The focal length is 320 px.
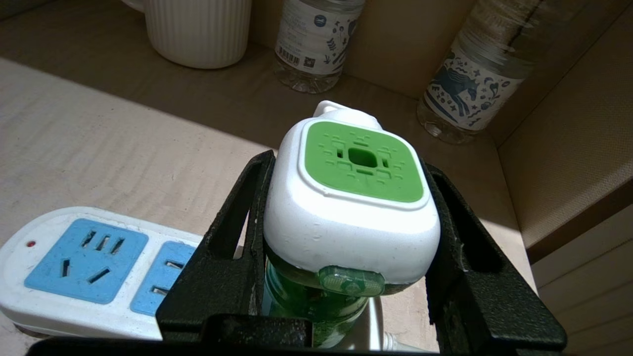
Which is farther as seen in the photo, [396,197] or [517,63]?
[517,63]

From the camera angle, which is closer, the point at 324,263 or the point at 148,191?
the point at 324,263

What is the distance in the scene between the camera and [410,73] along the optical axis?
34.2cm

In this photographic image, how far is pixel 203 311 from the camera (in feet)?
0.209

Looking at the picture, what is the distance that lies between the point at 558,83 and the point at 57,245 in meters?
0.371

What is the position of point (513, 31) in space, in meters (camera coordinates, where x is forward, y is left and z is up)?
(0.236, -0.145, 0.107)

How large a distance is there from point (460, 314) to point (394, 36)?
0.301m

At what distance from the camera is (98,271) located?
0.444 ft

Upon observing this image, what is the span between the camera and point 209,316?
0.061 metres

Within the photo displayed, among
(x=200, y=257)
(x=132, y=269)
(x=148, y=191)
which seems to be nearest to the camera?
(x=200, y=257)

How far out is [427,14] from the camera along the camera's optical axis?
299mm

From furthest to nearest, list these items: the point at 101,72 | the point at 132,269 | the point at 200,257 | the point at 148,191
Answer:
the point at 101,72 → the point at 148,191 → the point at 132,269 → the point at 200,257

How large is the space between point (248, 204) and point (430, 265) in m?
0.057

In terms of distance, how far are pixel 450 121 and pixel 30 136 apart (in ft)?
1.066

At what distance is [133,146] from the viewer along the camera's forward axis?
0.723 ft

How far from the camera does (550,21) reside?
8.96 inches

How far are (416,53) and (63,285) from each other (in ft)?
1.082

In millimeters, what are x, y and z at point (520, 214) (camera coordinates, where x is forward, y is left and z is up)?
(266, -170, -32)

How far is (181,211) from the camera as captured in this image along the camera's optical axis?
19.5cm

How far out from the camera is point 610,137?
208 mm

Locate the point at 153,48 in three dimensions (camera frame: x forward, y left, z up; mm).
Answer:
(300, 155, 120)

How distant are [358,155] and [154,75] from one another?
0.251 meters

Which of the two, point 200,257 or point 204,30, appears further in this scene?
point 204,30
